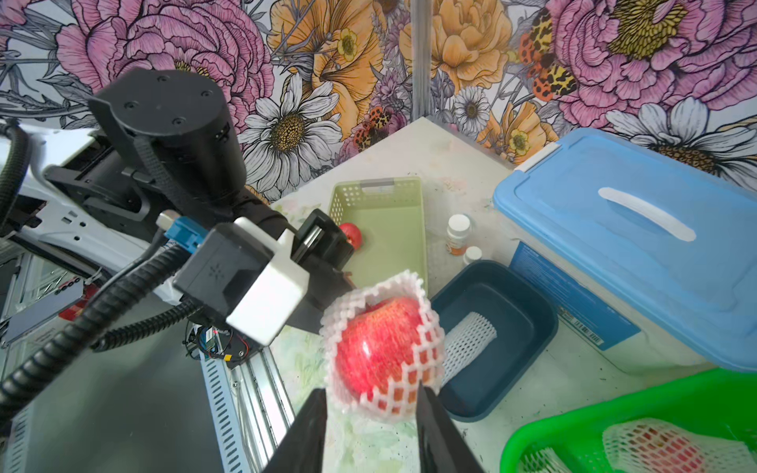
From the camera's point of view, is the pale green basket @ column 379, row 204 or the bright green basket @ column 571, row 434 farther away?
The pale green basket
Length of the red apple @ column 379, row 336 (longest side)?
Approximately 5.0 centimetres
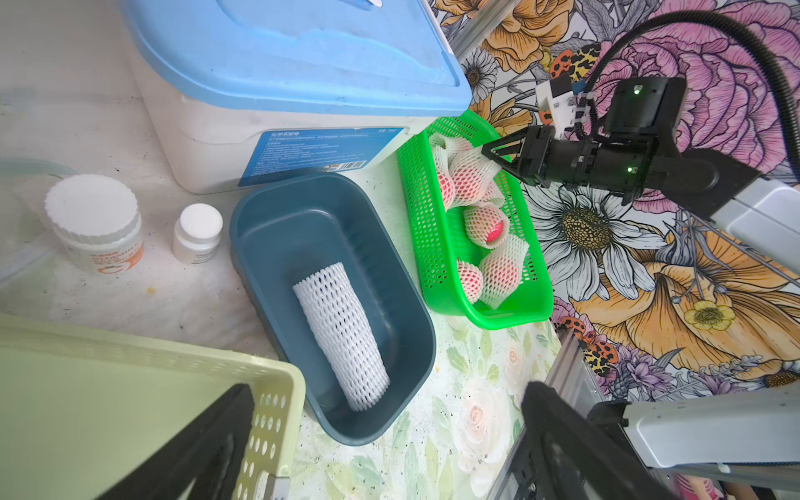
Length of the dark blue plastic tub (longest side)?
Approximately 24.4 centimetres
